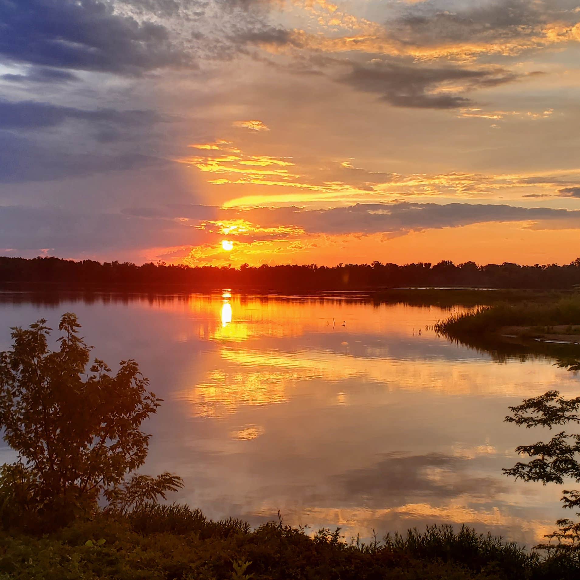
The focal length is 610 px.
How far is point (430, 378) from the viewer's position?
2983cm

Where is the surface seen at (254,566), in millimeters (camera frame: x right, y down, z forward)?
(-484, 3780, 8359)

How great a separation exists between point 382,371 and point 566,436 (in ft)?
71.5

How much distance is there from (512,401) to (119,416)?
60.2ft

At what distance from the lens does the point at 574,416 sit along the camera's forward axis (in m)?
10.0

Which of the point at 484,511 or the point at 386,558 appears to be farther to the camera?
the point at 484,511

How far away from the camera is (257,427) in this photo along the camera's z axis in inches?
769

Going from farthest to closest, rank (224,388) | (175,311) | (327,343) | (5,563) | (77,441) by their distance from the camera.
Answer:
(175,311) → (327,343) → (224,388) → (77,441) → (5,563)

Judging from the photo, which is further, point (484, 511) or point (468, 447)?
point (468, 447)

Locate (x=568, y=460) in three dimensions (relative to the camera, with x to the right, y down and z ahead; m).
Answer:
(4.18, 2.56, 9.20)

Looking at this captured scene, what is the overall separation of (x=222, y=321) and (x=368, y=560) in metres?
52.0

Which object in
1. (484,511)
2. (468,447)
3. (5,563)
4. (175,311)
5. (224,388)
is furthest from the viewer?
(175,311)

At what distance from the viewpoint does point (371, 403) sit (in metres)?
23.6

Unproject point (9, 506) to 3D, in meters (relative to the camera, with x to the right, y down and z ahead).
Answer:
(-4.39, 3.39, 9.57)

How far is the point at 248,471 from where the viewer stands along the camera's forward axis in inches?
596

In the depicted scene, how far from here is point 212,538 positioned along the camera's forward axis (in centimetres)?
935

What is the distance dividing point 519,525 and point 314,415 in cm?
1005

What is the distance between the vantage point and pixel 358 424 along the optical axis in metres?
20.2

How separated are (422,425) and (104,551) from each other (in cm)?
1409

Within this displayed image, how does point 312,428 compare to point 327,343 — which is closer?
point 312,428

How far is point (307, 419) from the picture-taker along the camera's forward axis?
2073 centimetres

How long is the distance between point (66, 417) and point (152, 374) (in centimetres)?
2014

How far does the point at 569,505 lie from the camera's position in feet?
30.3
